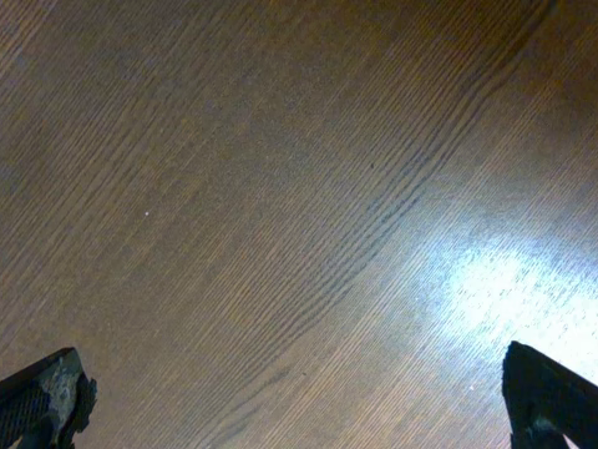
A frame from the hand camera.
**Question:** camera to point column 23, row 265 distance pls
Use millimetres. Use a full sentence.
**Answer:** In this image, the depth of point column 23, row 265 is roughly 261 mm.

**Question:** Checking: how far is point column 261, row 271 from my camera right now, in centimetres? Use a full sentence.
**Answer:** The estimated depth of point column 261, row 271 from the camera is 28.8 cm.

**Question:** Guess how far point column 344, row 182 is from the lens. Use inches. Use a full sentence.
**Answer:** The distance between the lens and point column 344, row 182 is 11.5 in.

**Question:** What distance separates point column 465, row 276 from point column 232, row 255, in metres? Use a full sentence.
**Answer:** Taking depth into account, point column 465, row 276 and point column 232, row 255 are 0.177 m apart.

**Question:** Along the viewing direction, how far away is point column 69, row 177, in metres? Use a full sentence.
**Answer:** Point column 69, row 177 is at a depth of 0.261 m.

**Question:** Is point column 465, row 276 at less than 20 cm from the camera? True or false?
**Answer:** false

